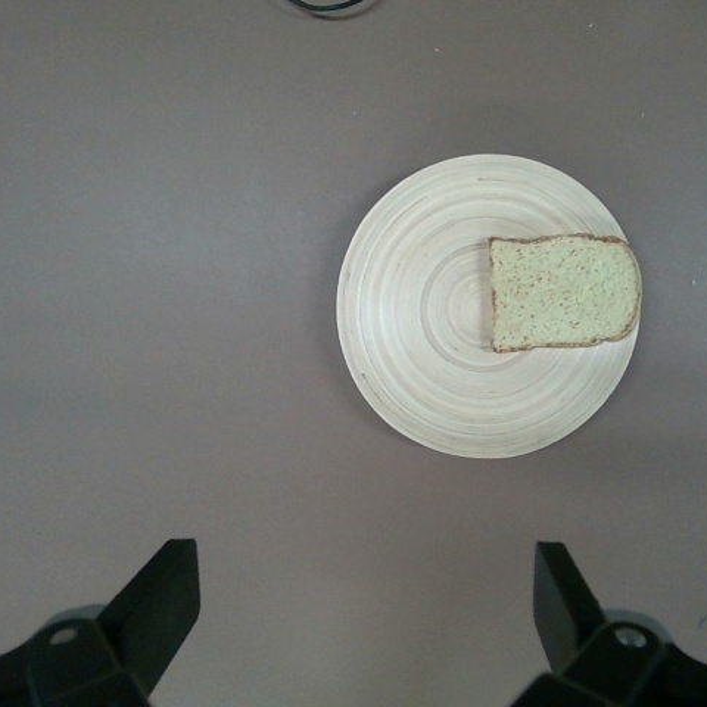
Is the plate at 413,346 to the gripper's left or to its right?
Should be right.
Report the plate at 413,346's offset above or below the gripper's aim line in the tool frame.
Jog 37mm up.
How far away along the pointing direction is the plate at 413,346 from the gripper fingertips?
About 443mm.
